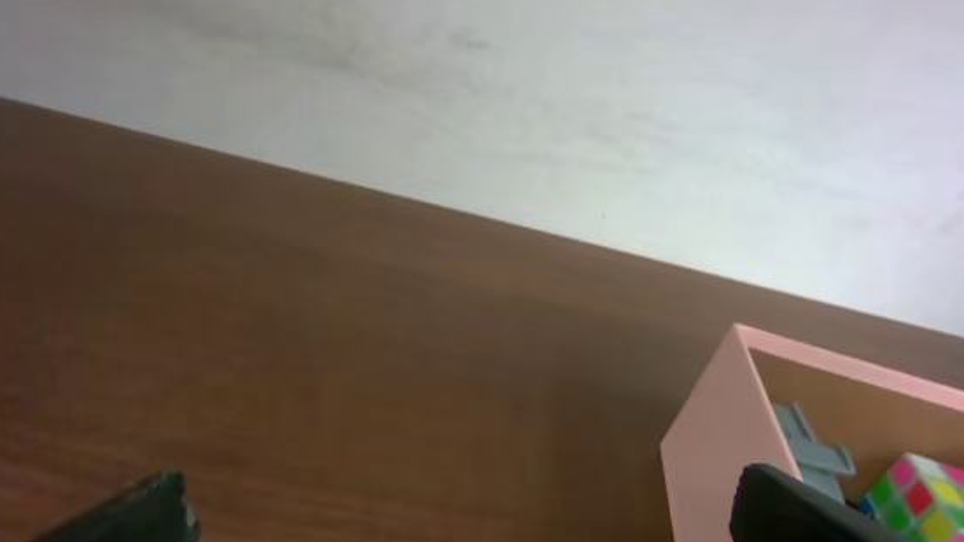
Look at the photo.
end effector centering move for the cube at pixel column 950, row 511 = right 0.24 m; down 0.15 m
